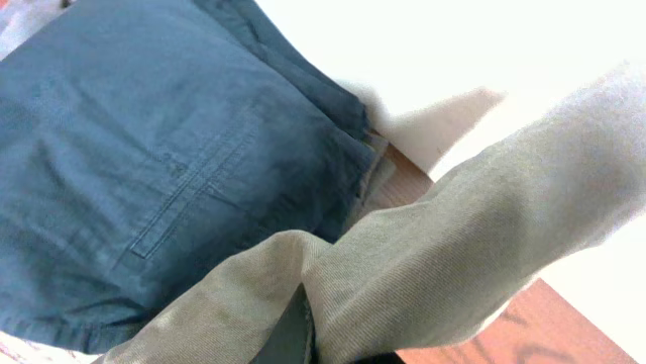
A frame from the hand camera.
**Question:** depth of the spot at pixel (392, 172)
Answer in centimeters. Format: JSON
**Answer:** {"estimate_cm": 36.6}

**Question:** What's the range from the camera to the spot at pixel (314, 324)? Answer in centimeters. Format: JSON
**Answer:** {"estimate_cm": 7.5}

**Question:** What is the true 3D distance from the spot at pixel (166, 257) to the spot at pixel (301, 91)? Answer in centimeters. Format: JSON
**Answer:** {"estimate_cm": 17.4}

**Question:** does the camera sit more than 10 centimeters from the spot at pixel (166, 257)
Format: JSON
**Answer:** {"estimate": true}

